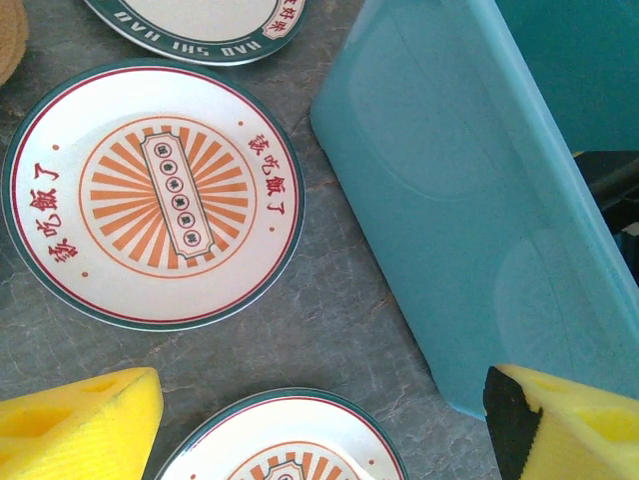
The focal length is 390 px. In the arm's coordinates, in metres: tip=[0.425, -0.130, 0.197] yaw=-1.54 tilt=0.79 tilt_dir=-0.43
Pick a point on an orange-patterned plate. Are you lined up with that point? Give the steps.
Orange-patterned plate: pixel (287, 434)
Going straight down, the gripper lands at: (212, 355)
Error right in the image ≈ 0.048 m
Error up in the image ≈ -0.051 m
Image right, in the arm's axes = (cos(yaw), sin(yaw)) = (cos(-1.54), sin(-1.54)) = (0.031, -1.000)
Image up, in the arm's axes = (-sin(yaw), cos(yaw)) = (1.000, 0.031)
Move = error right × image right + error up × image up = 0.048 × (0.031, -1.000) + (-0.051) × (1.000, 0.031) = (-0.050, -0.050) m
Goal = tip + move = (0.425, -0.130) + (-0.050, -0.050) = (0.375, -0.180) m
Length of the move = √((-0.050)² + (-0.050)²) = 0.071 m
Lined up (within 0.02 m)? 0.071 ≥ 0.02, so no
